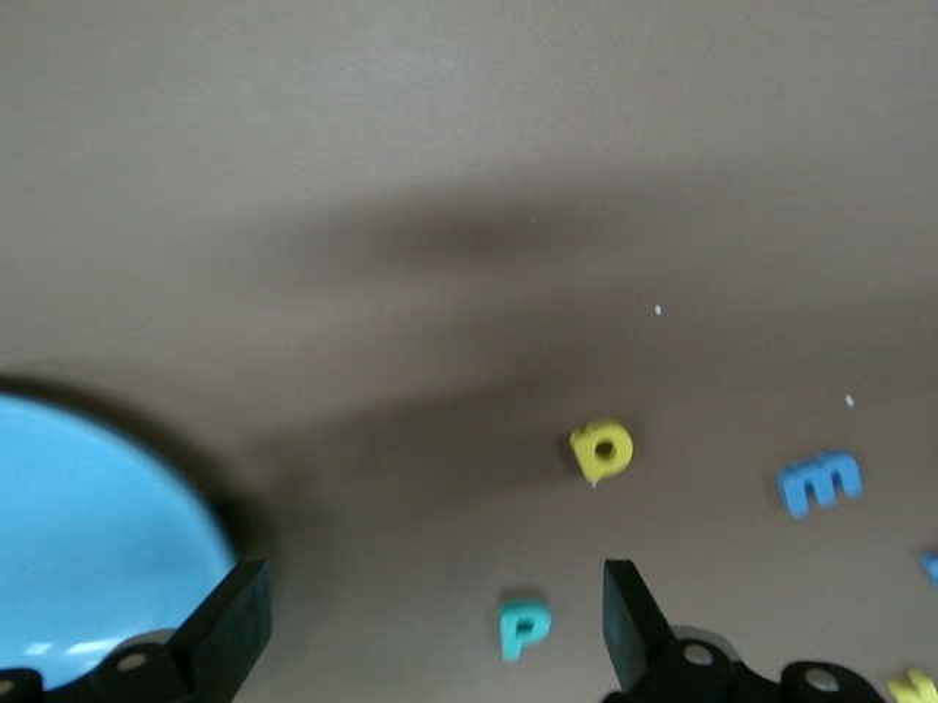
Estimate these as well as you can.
Q: Is the tool tip left of the blue plate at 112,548? Write 1 for yes and 0 for no.
A: 0
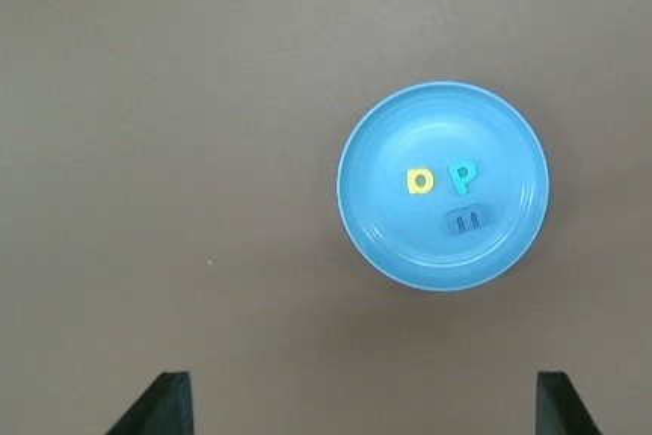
Q: Is the tool tip left of the blue plate at 444,172? Write 1 for yes and 0 for no.
A: 1
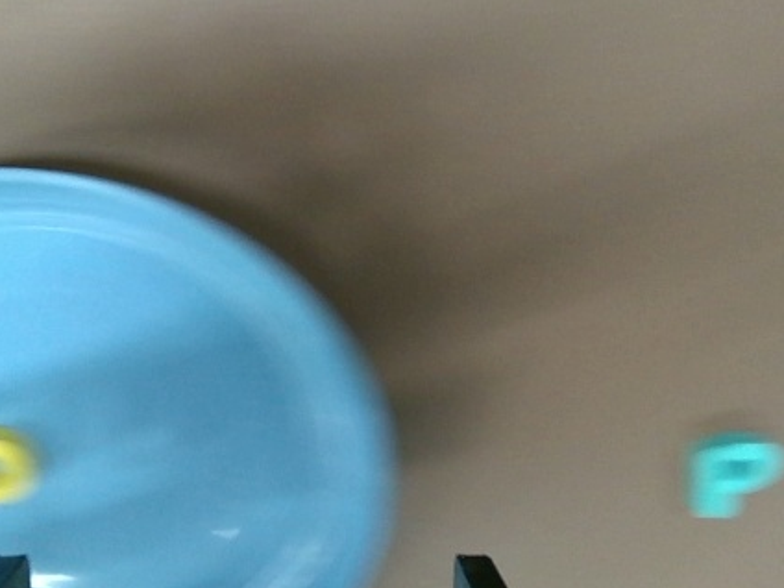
Q: Is the tool tip left of the blue plate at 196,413? Write 1 for yes and 0 for no.
A: 0
